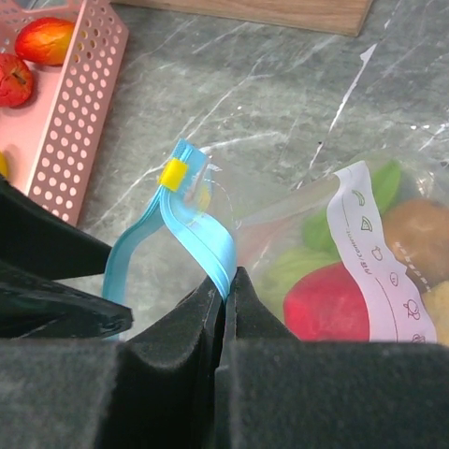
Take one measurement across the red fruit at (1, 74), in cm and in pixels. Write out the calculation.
Physical size ≈ 6.4 cm
Endpoints: (0, 106), (3, 54)
Size in pixels = √((3 - 0)² + (106 - 54)²) = 52 px
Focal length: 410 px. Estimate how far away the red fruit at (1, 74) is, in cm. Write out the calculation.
Depth = focal length × physical size / size in pixels = 410 × 6.4 / 52 = 50.5 cm
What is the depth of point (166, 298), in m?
0.396
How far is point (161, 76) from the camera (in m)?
0.475
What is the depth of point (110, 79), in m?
0.480
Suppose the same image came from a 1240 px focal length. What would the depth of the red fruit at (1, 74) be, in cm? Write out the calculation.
Depth = focal length × physical size / size in pixels = 1240 × 6.4 / 52 = 152.6 cm
